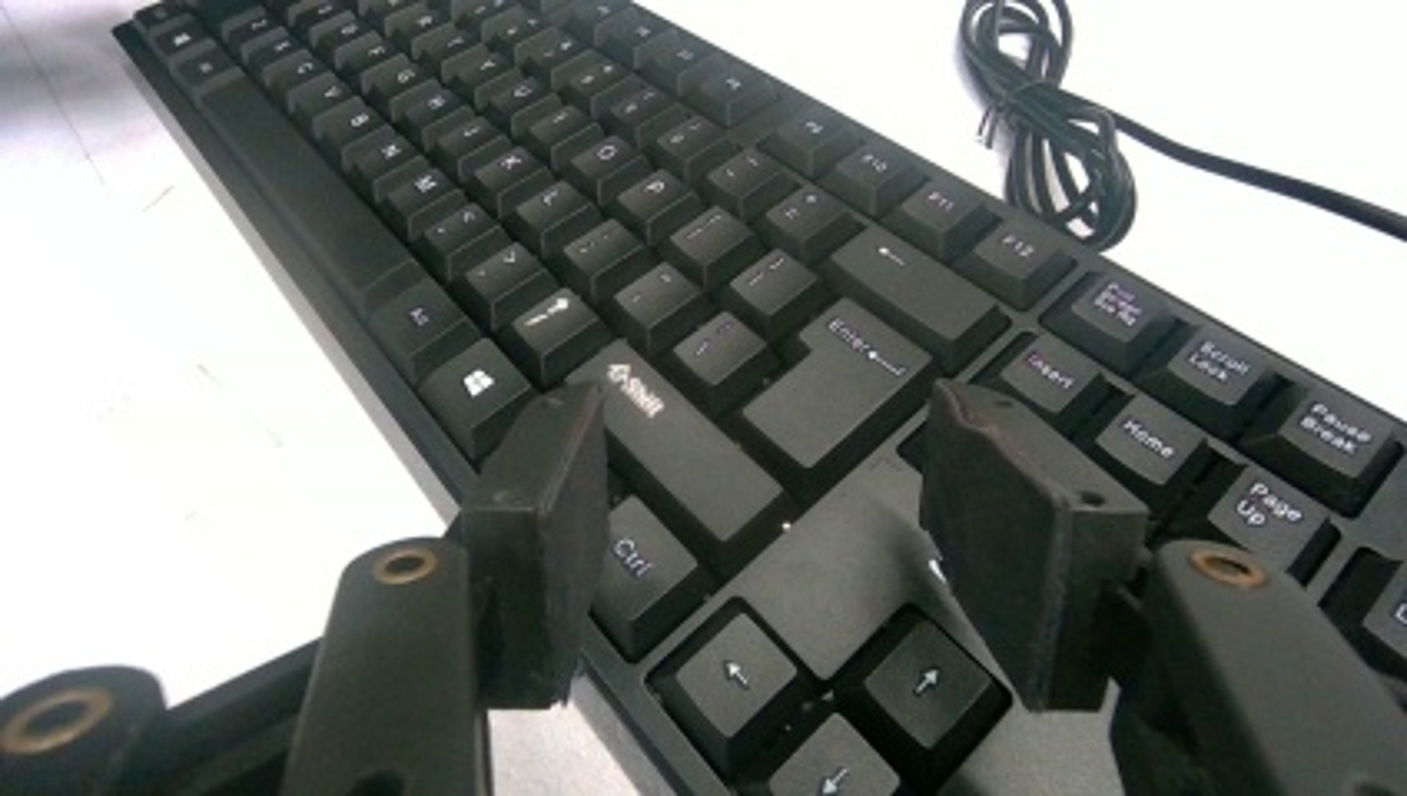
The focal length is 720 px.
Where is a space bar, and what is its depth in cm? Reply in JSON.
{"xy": [360, 257], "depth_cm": 16.3}
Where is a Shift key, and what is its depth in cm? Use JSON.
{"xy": [695, 479], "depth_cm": 12.3}
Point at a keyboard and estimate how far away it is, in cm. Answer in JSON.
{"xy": [555, 203], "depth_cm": 16.4}
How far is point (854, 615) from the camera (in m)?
0.111
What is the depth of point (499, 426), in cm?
13.5
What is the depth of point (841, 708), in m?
0.104
